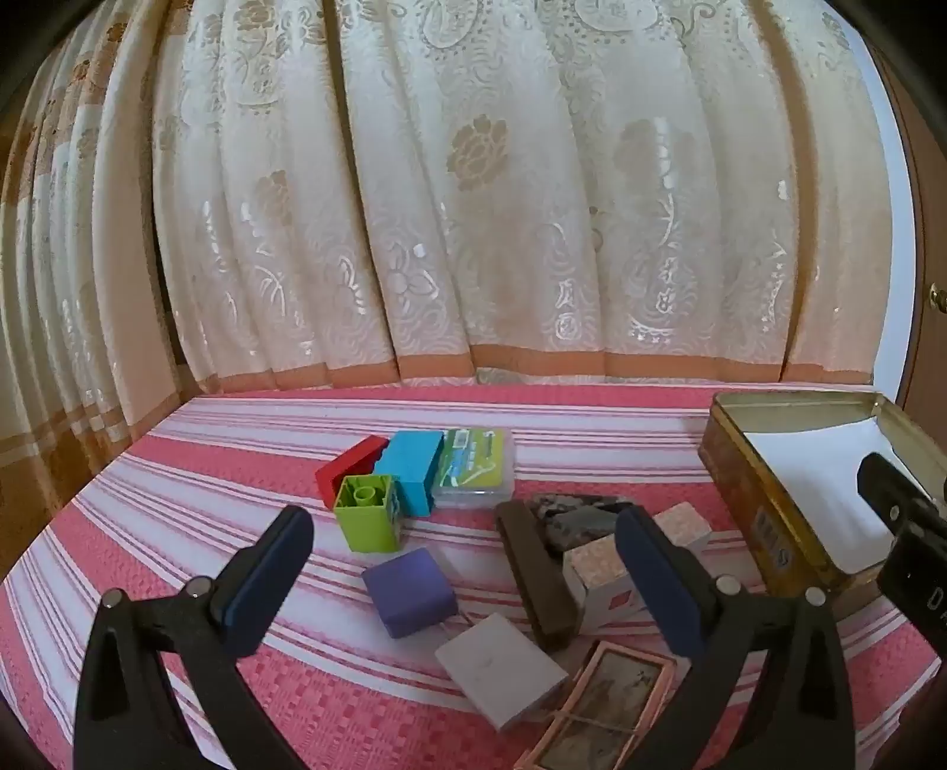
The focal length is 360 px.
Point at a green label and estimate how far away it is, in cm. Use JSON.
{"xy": [472, 458], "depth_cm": 25.1}
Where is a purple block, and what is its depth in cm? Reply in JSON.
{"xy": [409, 589], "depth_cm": 16.4}
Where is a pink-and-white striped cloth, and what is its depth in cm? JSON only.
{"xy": [353, 696], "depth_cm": 12.3}
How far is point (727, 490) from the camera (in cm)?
20.3
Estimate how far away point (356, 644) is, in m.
0.15
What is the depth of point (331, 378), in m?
0.45
